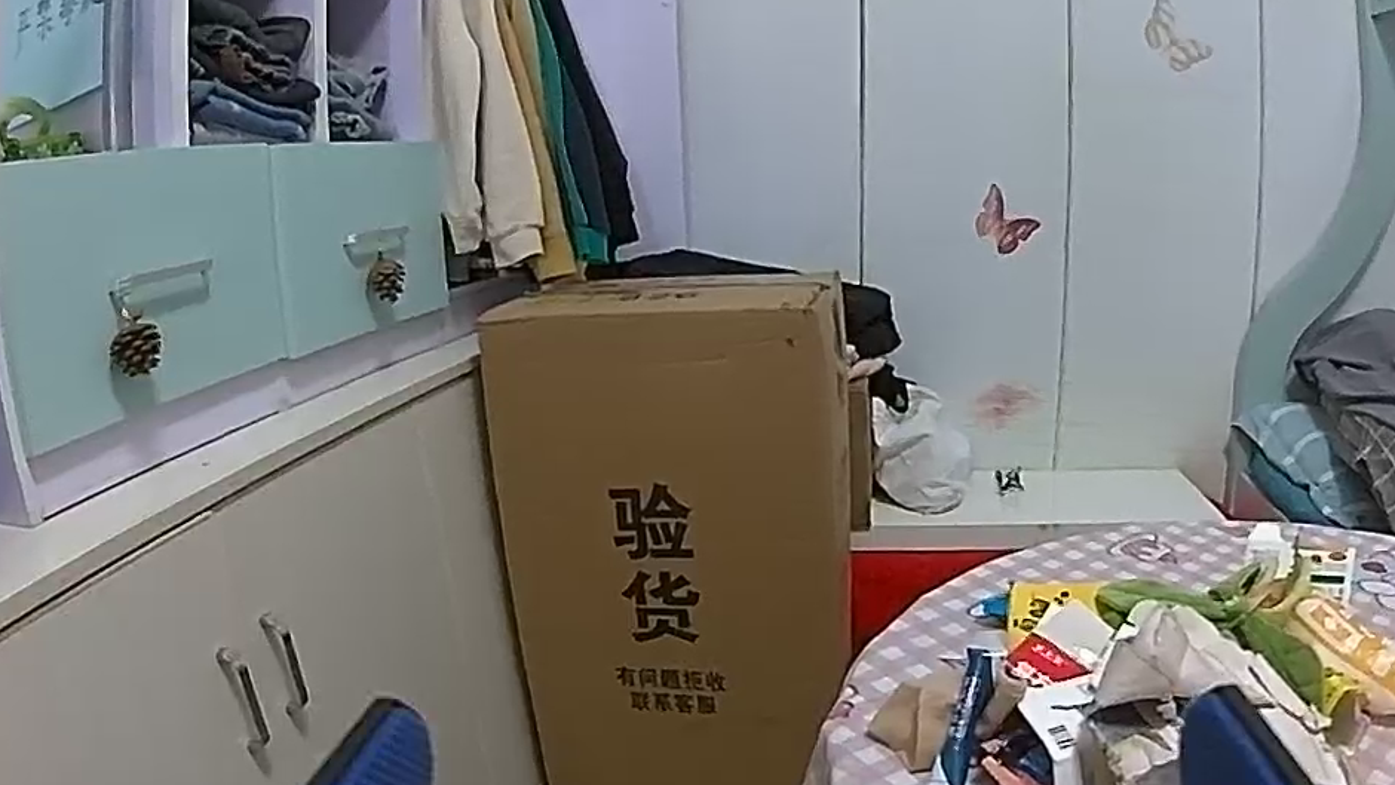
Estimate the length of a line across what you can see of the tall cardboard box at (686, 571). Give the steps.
Real size: about 45.2 cm
Opposite edges: (511, 582), (847, 562)
Size in the image = sqrt((847 - 511)^2 + (582 - 562)^2) = 337 px
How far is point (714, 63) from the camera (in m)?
1.626
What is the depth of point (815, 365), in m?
1.058
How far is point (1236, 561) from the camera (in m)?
0.608
